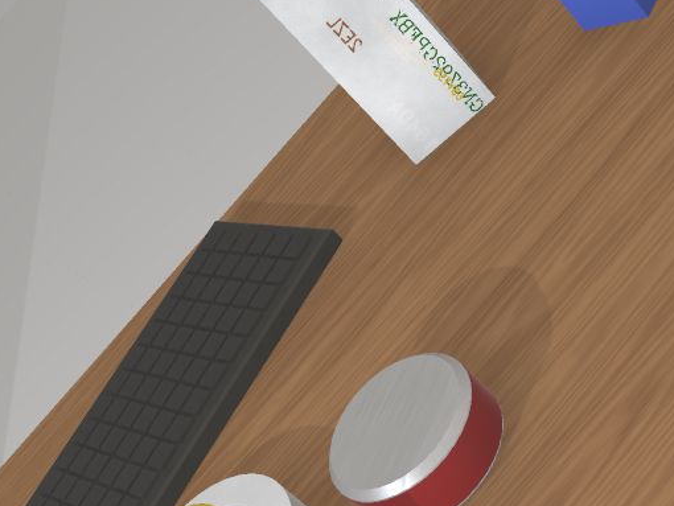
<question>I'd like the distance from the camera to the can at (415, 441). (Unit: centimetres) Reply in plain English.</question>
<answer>The can at (415, 441) lies at roughly 72.9 cm from the camera.</answer>
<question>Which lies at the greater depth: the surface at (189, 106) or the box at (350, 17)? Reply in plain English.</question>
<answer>Between the surface at (189, 106) and the box at (350, 17), the more distant from the lens is the surface at (189, 106).</answer>
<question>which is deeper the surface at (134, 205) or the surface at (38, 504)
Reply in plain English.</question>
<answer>Between the surface at (134, 205) and the surface at (38, 504), the object deeper in the scene is the surface at (134, 205).</answer>
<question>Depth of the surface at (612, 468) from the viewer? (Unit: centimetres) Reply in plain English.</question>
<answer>The photo places the surface at (612, 468) at a depth of 68.8 cm.</answer>
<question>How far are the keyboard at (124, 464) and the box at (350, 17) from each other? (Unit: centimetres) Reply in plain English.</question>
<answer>Going straight from the keyboard at (124, 464) to the box at (350, 17) covers 29.3 cm.</answer>
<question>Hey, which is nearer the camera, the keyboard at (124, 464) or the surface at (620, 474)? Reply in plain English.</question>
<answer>Of the keyboard at (124, 464) and the surface at (620, 474), nearest the camera position is the surface at (620, 474).</answer>
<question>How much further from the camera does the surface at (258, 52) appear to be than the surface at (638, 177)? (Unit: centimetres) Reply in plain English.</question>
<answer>The depth offset of the surface at (258, 52) relative to the surface at (638, 177) is 209.9 cm.</answer>
